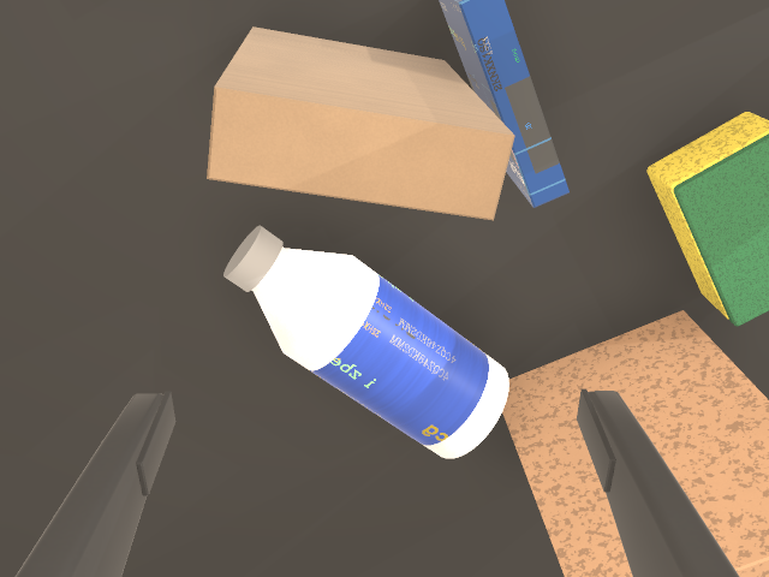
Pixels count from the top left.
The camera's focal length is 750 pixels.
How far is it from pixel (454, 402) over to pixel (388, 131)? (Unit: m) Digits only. 0.184
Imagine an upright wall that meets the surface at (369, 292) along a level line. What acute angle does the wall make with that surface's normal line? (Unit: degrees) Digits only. 61
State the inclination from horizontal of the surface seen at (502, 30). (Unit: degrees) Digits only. 0
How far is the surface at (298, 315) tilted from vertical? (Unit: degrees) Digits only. 61
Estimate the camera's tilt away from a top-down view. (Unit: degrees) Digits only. 26
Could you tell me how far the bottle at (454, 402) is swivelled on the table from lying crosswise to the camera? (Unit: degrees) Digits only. 40
